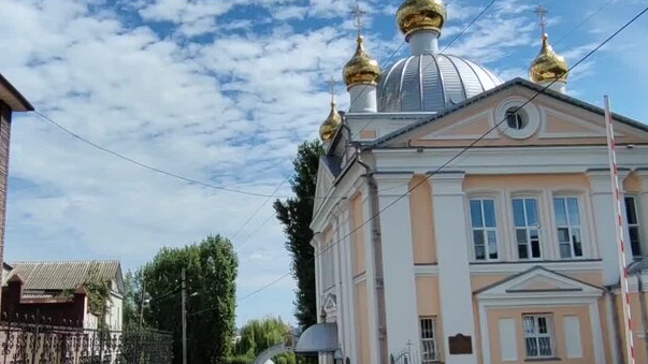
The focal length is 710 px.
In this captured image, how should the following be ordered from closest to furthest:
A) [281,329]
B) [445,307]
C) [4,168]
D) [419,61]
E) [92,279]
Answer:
[4,168], [445,307], [419,61], [92,279], [281,329]

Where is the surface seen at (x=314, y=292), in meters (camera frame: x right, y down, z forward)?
(-0.62, 6.72, 42.76)

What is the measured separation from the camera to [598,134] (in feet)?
81.5

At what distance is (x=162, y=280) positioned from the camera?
170 ft

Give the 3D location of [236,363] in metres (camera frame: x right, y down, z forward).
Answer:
(-6.35, 13.23, 50.83)

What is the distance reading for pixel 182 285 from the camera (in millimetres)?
48658

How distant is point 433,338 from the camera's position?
22.7 metres

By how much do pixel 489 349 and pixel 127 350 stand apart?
1305 centimetres

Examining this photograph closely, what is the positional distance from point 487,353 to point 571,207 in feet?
19.9

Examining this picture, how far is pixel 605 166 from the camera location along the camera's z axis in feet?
80.2

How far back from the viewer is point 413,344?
22060mm

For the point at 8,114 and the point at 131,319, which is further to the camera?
the point at 131,319

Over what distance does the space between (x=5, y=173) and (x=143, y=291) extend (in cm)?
3983

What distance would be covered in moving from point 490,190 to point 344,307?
25.7ft

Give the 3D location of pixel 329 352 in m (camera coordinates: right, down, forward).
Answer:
(0.21, 7.47, 30.77)

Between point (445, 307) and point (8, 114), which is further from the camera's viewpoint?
point (445, 307)

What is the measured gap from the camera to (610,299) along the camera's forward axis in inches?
921

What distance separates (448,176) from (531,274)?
405 centimetres

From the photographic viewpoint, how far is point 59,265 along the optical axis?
181ft

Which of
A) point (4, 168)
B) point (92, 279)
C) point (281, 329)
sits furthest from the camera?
point (281, 329)

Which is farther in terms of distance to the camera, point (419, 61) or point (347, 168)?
point (419, 61)

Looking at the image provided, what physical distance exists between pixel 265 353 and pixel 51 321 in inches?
1249

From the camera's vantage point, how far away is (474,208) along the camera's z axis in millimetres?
24170
